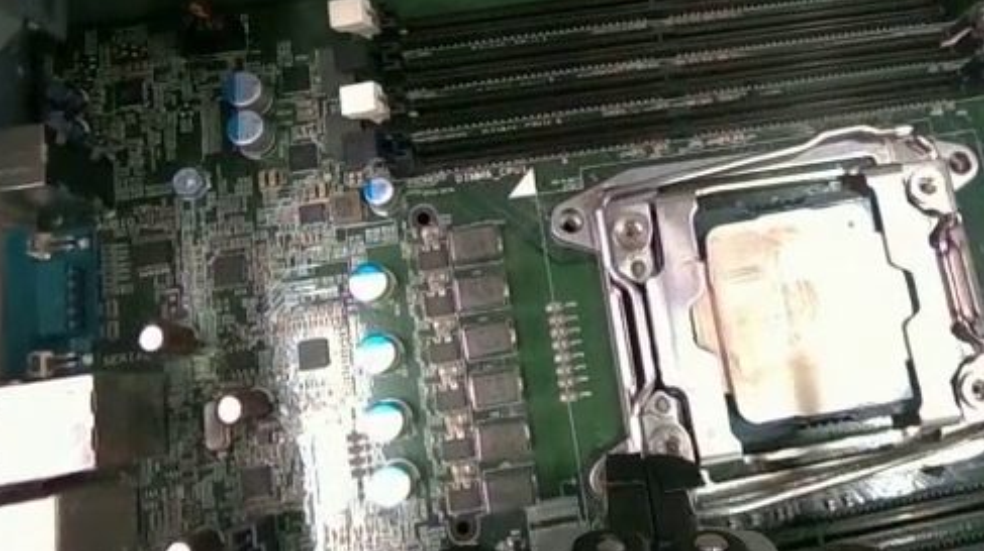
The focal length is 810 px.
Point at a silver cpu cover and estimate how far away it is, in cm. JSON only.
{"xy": [791, 287], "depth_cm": 17.4}
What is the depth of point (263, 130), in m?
0.173
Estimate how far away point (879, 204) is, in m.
0.181
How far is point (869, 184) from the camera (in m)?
0.182
